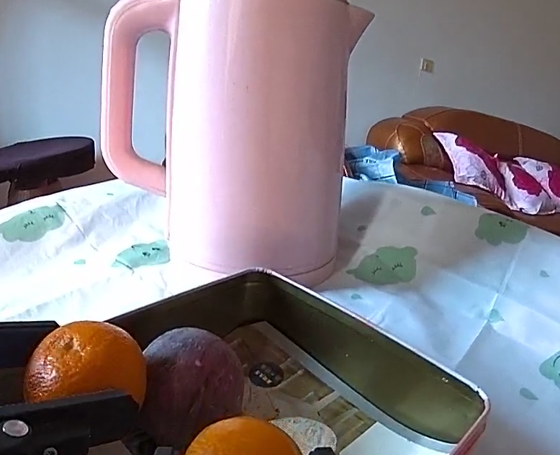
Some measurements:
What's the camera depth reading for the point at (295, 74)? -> approximately 27.7 cm
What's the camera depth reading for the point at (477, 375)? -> approximately 24.4 cm
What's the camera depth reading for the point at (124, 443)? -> approximately 17.1 cm
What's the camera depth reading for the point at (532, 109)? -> approximately 306.2 cm
